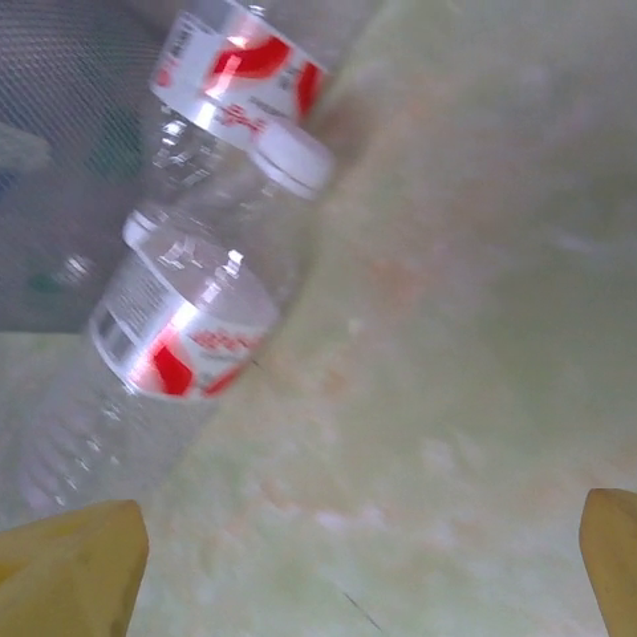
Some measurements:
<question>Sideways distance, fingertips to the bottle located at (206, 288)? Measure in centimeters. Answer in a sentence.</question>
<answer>With respect to the gripper tips, the lateral displacement of the bottle located at (206, 288) is 6.1 centimetres left.</answer>
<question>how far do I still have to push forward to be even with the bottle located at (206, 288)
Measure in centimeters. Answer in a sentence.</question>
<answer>The forward distance from the fingertips along the gripper's pointing direction to the bottle located at (206, 288) is 12.6 centimetres.</answer>
